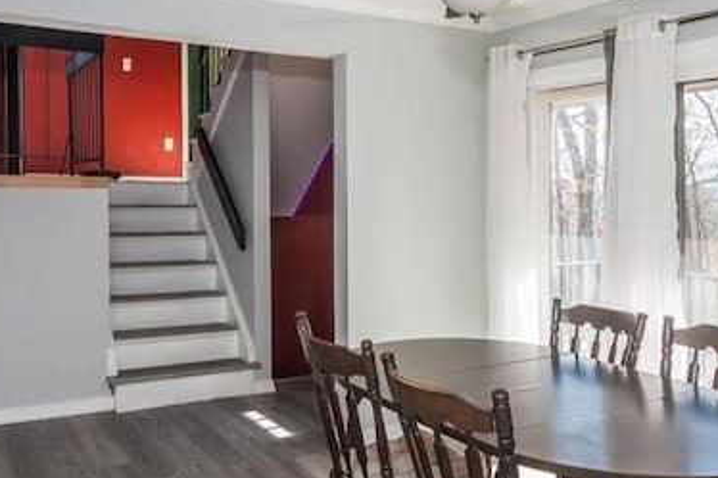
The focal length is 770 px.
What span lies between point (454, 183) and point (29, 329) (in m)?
2.78

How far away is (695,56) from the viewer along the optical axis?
3.50 m

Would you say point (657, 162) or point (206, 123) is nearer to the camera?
point (657, 162)

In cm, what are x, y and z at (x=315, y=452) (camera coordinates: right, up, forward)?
(-23, -115, 412)

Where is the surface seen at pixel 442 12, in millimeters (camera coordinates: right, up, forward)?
(459, 1250, 4363)

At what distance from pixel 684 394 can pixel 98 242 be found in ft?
12.5

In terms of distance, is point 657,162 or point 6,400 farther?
point 6,400

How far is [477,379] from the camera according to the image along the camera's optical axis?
2670 millimetres

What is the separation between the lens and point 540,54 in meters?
4.32

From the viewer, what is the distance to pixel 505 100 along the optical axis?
14.3 feet

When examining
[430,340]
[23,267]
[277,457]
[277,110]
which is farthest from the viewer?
[277,110]

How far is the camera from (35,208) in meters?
4.85

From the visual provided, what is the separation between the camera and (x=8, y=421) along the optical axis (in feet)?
15.3

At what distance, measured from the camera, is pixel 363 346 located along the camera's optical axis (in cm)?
228

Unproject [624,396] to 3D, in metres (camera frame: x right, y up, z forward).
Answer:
(0.84, -0.50, 2.44)

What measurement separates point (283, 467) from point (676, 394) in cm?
210

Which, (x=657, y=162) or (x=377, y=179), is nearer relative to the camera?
(x=657, y=162)

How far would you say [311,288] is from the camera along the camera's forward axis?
599 centimetres

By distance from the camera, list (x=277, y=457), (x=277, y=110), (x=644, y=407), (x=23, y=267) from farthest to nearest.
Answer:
1. (x=277, y=110)
2. (x=23, y=267)
3. (x=277, y=457)
4. (x=644, y=407)

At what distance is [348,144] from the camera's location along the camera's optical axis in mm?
4199

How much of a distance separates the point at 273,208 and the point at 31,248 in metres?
1.98

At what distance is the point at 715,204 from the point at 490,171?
49.8 inches

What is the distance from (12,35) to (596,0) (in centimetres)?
326
